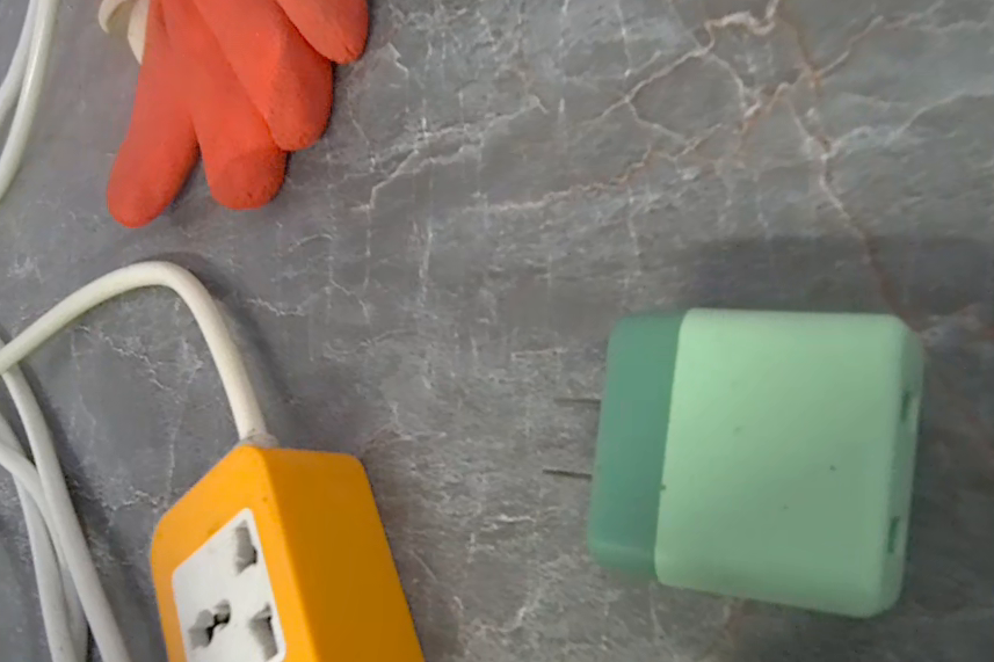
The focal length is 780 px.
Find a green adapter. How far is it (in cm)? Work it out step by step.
Location: (760, 409)
Endpoints: (597, 438), (913, 469)
Apparent size = √((913 - 597)² + (469 - 438)²) = 318 px
True size ≈ 4.7 cm
Depth = focal length × true size / apparent size = 780 × 4.7 / 318 = 11.5 cm
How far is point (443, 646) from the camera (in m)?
0.18
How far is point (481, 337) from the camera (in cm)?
18.2
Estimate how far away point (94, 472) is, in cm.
27.9
